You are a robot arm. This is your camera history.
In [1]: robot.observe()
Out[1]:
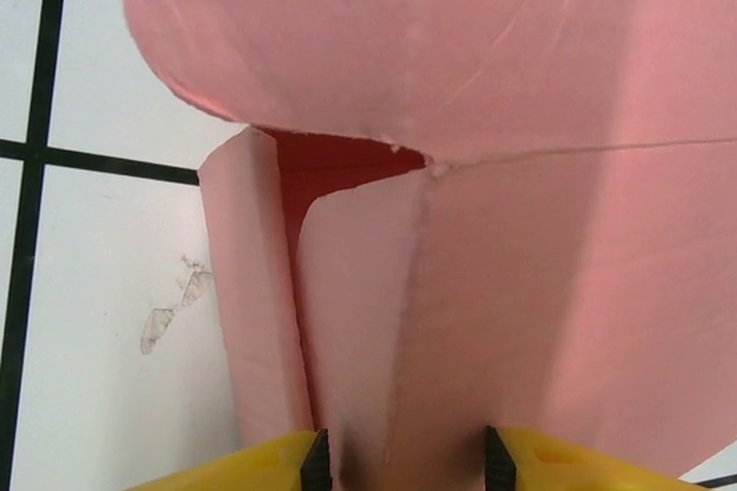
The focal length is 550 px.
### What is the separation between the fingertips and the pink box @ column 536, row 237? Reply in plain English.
Roughly 4.3 centimetres.

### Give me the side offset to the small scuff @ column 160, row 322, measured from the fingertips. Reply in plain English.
5.7 centimetres left to line up with the small scuff @ column 160, row 322.

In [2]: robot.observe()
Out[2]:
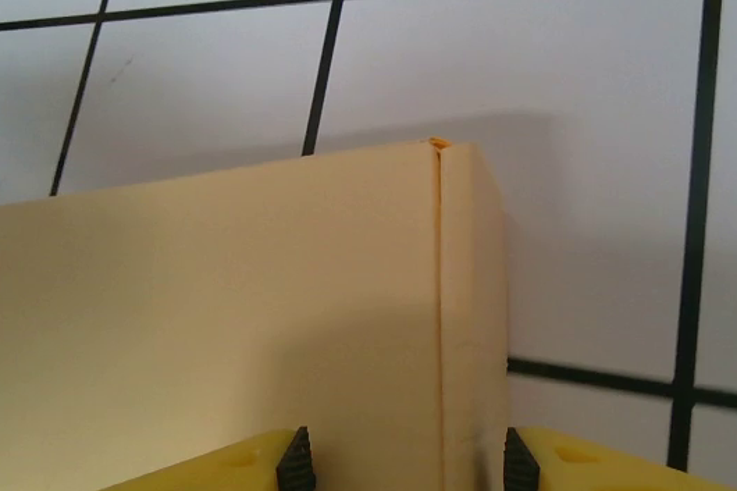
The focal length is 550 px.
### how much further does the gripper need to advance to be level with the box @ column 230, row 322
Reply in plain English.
2.4 centimetres forward.

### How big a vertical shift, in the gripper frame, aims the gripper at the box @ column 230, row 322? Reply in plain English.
Shift 1.2 centimetres up to line up.

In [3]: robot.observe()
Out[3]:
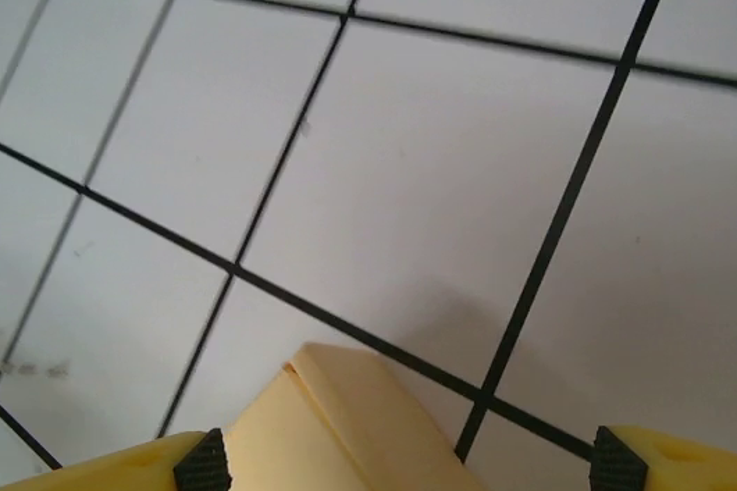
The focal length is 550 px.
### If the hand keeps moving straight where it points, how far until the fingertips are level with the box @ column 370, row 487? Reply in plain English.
1.1 centimetres from the fingertips.

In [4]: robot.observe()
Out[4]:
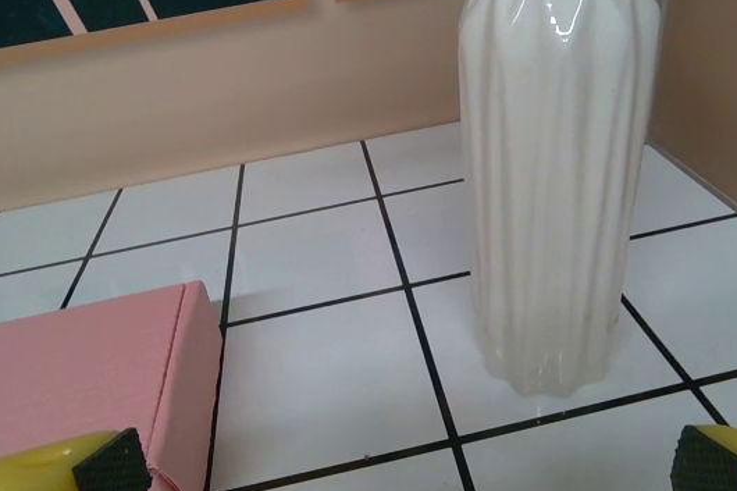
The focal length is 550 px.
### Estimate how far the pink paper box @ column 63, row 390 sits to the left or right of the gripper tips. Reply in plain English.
It comes to 12.9 centimetres left.

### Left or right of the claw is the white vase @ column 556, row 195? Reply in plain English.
I'm going with right.

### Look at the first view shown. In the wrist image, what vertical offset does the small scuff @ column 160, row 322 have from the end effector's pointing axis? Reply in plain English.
Offset is 0.2 centimetres up.

